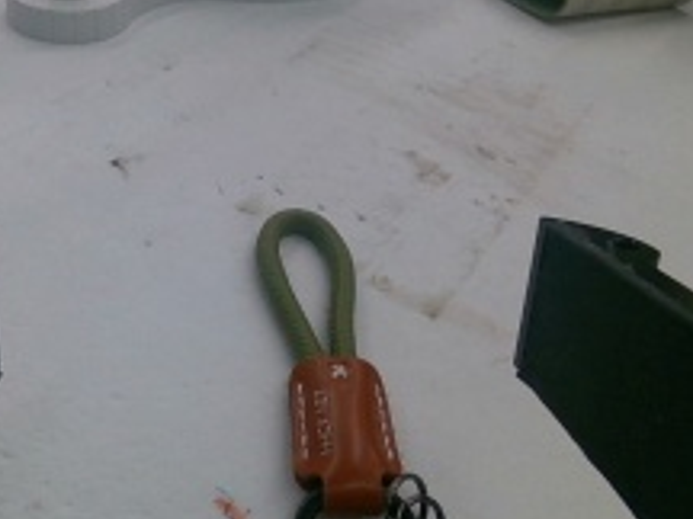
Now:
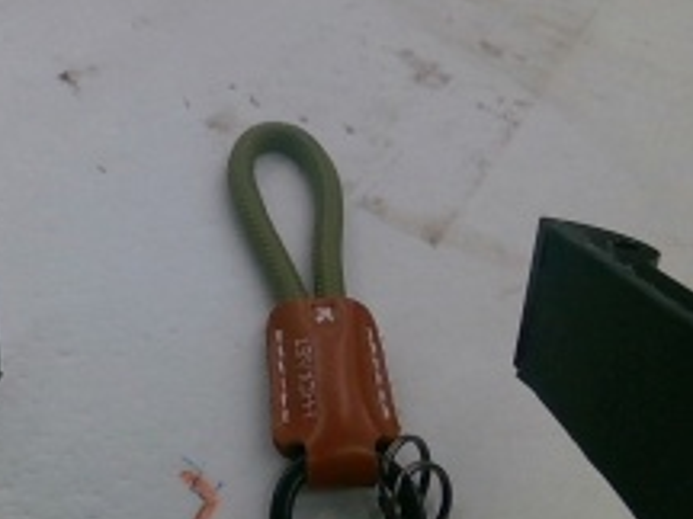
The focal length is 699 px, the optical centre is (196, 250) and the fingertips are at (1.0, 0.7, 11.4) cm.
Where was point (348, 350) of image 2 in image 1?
[359, 402]
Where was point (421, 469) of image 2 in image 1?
[420, 501]
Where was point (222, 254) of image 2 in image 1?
[251, 319]
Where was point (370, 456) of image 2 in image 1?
[377, 491]
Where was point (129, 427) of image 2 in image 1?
[172, 460]
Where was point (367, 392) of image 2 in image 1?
[374, 437]
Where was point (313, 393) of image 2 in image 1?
[329, 435]
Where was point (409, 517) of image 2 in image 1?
out of view
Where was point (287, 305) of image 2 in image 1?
[306, 362]
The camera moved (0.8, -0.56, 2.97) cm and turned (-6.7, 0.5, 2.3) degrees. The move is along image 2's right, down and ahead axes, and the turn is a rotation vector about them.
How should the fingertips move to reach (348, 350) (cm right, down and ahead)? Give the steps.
Same point in image 1: (359, 402)
Lens distortion: small
Corrected for the turn = (359, 402) rotated by (6.7, -0.5, -2.3) degrees = (354, 312)
Shift in y = 312 - 350 = -38 px
Pixels from centre = 312 - 250 = 62 px
Depth = (focal length × move down - pixels from centre × move ahead) / shift = (699 × (-0.56) - 62 × 2.97) / (-38) = (-391.44 - 184.14) / (-38) = -575.58 / (-38) = 15.1 cm
Right of the camera = (x - centre x) × depth / focal length = (348 - 196) × 15.1 / 699 = 3.3 cm
Down from the camera = (y - centre y) × depth / focal length = (350 - 250) × 15.1 / 699 = 2.2 cm
From the fingertips = (right, down, depth) - fingertips = (3.3, 2.2, 15.1) - (1.0, 0.7, 11.4) = (2.3, 1.5, 3.7) cm
Between the fingers? no
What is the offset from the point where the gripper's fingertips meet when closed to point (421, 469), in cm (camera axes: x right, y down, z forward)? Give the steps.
Same point in image 1: (420, 501)
Lens distortion: small
Corrected for the turn = (420, 501) rotated by (6.7, -0.5, -2.3) degrees = (414, 403)
Shift in y = 403 - 469 = -66 px
Pixels from centre = 403 - 250 = 153 px
Depth = (focal length × move down - pixels from centre × move ahead) / shift = (699 × (-0.56) - 153 × 2.97) / (-66) = (-391.44 - 454.41) / (-66) = -845.85 / (-66) = 12.8 cm
Right of the camera = (x - centre x) × depth / focal length = (421 - 196) × 12.8 / 699 = 4.1 cm
Down from the camera = (y - centre y) × depth / focal length = (469 - 250) × 12.8 / 699 = 4.0 cm
From the fingertips = (right, down, depth) - fingertips = (4.1, 4.0, 12.8) - (1.0, 0.7, 11.4) = (3.1, 3.3, 1.4) cm
Between the fingers? no
